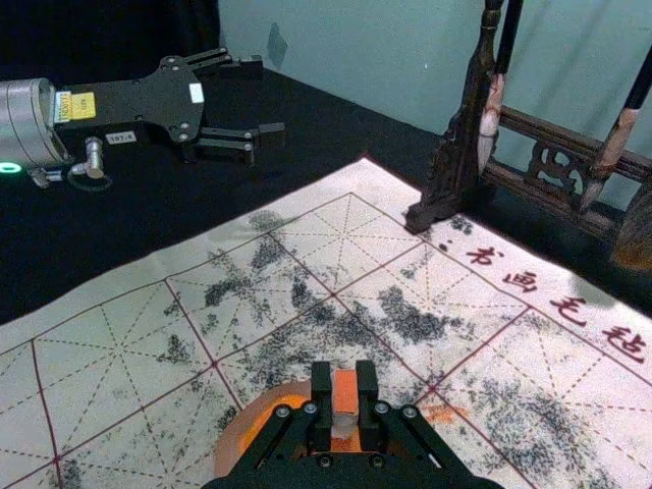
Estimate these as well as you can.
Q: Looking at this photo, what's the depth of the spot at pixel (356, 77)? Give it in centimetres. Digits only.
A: 55.7
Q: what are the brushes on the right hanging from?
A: they're hanging from a dark carved wooden stand.
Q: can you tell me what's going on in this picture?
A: a black gripper holds a small orange and pale piece over an ink-smudged calligraphy practice mat with red grid lines, with another robot arm at the left and a wooden brush stand at the right.
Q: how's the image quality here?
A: it's a bit grainy, but the mat and grippers are clear enough to make out, while the dark background loses detail.
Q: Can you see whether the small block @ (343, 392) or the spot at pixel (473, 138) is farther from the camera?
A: spot at pixel (473, 138)
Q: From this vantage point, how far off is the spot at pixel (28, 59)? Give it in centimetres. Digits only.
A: 68.2
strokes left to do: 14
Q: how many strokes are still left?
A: there are 14 strokes left to do.
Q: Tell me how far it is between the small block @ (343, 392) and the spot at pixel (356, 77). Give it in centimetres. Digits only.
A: 49.8
